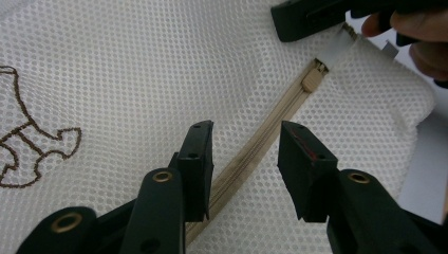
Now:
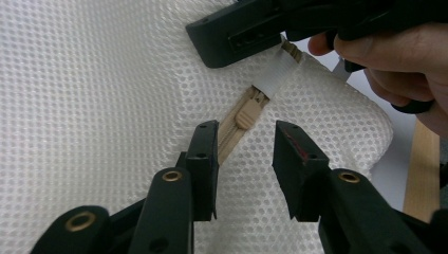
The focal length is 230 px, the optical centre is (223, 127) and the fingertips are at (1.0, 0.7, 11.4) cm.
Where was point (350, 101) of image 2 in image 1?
[398, 72]
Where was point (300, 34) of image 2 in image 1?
[362, 11]
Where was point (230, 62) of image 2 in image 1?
[301, 37]
